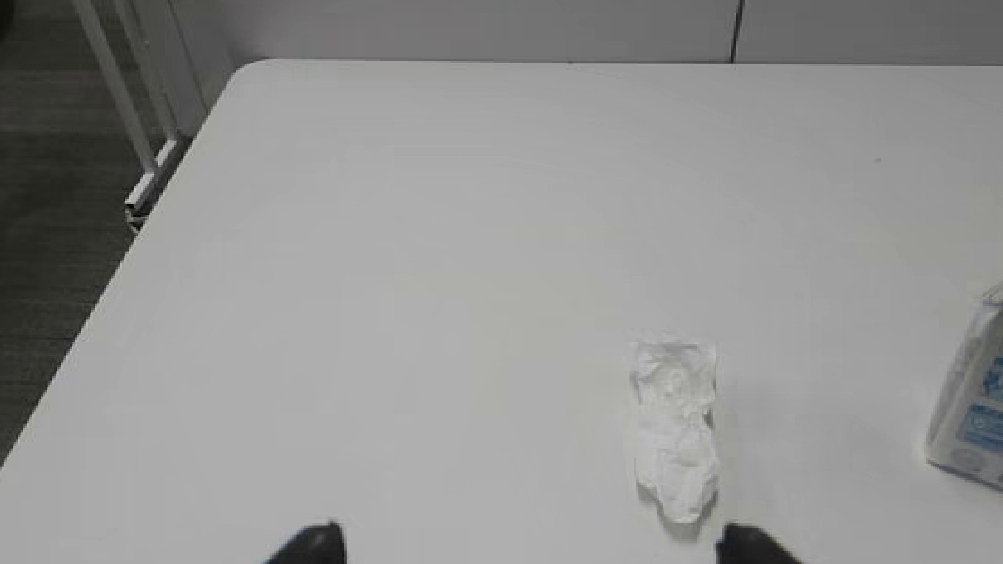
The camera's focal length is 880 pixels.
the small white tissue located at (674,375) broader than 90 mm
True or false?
False.
